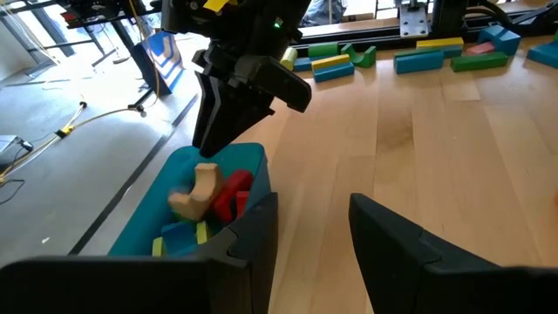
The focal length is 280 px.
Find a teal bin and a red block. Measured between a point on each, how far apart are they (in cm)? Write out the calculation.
Teal bin: pixel (241, 156), depth ≈ 34.8 cm
Red block: pixel (239, 181), depth ≈ 31.7 cm
Offset across the image ≈ 2.9 cm
Depth offset = 34.8 - 31.7 = 3.1 cm
Total distance = √(offset across the image² + depth offset²) = √(2.9² + 3.1²) = 4.2 cm
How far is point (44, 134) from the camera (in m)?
2.699
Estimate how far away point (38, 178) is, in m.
2.160
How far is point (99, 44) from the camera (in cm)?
350.2
